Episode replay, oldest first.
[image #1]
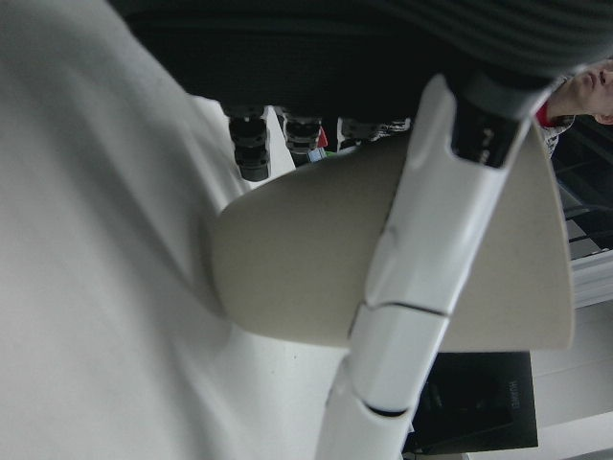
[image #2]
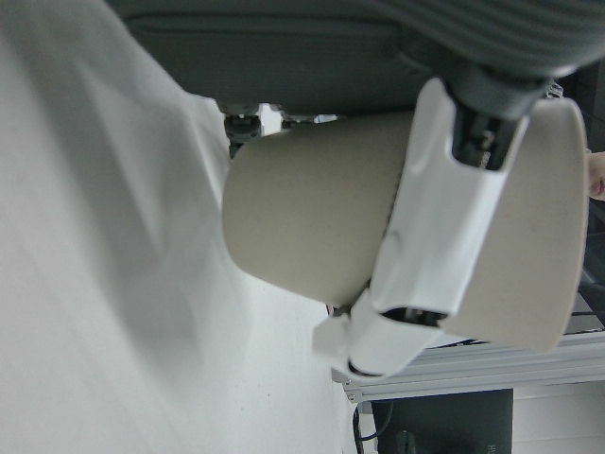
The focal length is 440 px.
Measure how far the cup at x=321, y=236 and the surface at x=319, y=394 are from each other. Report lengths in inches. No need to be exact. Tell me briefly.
Around 14 inches.
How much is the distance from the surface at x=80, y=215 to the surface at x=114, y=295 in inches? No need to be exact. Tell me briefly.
1 inch or so.
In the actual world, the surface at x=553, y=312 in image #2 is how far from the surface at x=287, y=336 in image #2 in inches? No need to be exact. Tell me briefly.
Roughly 10 inches.
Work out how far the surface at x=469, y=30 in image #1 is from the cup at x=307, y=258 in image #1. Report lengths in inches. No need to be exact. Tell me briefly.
approx 3 inches
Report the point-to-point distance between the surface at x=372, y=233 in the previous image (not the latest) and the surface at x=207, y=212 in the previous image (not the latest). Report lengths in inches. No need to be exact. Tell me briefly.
Estimated: 4 inches.
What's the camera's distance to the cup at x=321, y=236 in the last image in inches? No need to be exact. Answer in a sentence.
That's 4 inches.
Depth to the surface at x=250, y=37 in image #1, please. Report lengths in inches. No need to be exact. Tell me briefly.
3 inches, roughly.
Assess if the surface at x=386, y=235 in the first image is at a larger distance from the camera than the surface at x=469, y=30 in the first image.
yes
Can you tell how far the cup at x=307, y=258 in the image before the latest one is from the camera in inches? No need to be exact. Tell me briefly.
4 inches from the camera.
